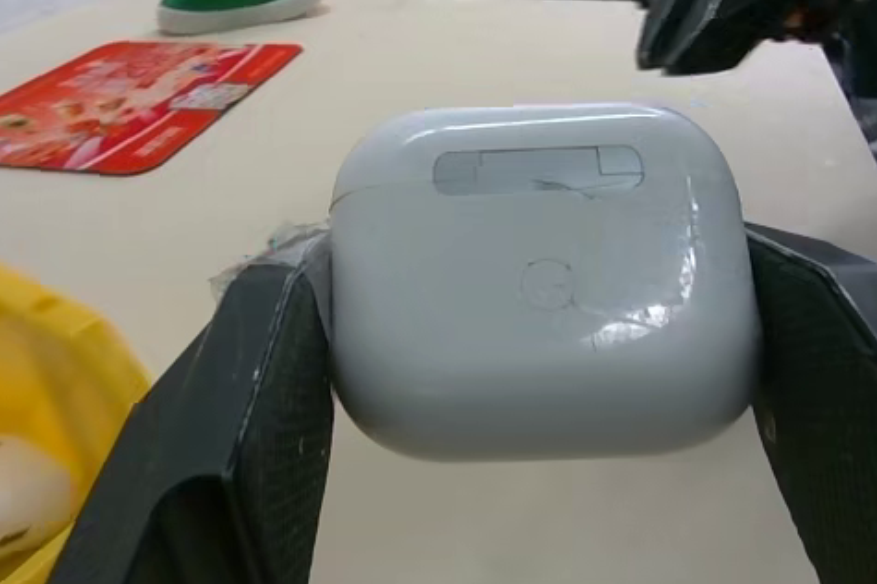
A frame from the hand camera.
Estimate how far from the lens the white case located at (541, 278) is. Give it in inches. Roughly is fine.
3 in.

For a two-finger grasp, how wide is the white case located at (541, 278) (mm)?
50 mm.

